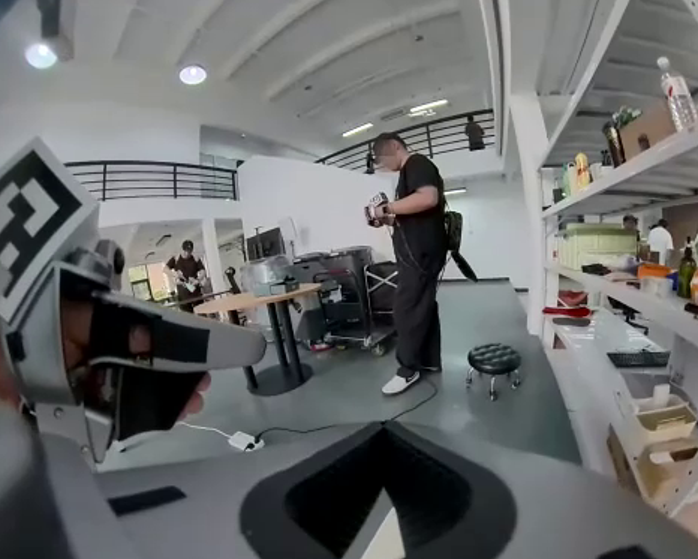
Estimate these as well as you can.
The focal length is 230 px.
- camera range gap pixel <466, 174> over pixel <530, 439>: 3.0 meters.
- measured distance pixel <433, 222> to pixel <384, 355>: 1.2 meters.
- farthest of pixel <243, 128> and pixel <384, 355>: Pixel <243, 128>.
